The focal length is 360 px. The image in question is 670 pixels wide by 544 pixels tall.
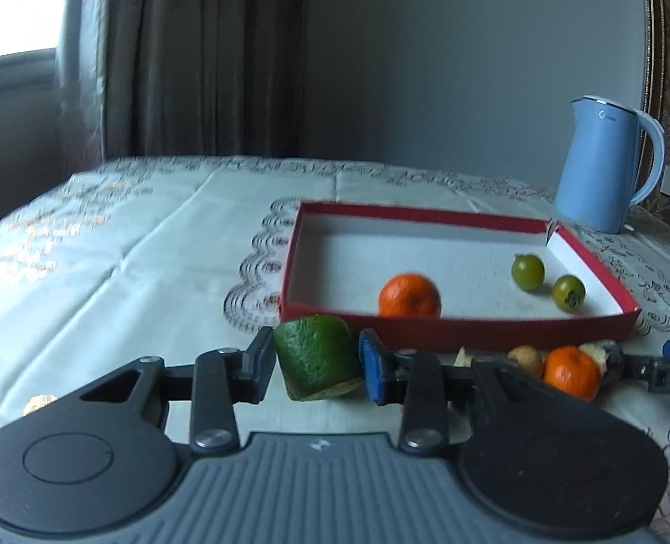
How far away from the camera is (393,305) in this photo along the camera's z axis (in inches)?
9.18

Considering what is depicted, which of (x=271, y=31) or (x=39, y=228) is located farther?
(x=271, y=31)

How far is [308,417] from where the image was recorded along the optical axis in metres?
0.185

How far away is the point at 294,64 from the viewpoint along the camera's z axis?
3.925 feet

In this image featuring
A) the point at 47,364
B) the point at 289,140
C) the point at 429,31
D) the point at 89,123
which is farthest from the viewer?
the point at 289,140

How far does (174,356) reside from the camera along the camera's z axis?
0.211m

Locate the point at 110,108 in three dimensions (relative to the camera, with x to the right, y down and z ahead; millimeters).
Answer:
(-485, -350, 609)

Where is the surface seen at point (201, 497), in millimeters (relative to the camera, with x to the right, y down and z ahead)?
(-21, 36, 46)

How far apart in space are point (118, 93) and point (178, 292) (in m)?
0.632

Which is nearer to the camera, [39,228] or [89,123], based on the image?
[39,228]

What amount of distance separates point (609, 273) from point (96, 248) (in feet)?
1.747

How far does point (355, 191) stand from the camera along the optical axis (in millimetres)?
524

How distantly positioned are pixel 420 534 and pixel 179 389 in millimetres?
78

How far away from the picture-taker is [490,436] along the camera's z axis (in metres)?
0.060

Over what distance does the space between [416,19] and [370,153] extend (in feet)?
1.767

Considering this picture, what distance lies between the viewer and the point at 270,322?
0.256 meters

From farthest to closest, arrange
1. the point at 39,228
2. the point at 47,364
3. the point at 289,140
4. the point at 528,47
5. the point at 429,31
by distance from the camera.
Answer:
the point at 289,140
the point at 429,31
the point at 528,47
the point at 39,228
the point at 47,364

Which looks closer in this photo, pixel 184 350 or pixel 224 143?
pixel 184 350

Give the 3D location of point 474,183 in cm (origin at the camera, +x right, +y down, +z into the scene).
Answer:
(27.6, -17.0, 65.4)

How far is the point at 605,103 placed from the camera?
1.410 feet

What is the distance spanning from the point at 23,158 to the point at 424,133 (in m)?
1.231

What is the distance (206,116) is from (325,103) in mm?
543

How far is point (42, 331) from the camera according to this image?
0.664 feet
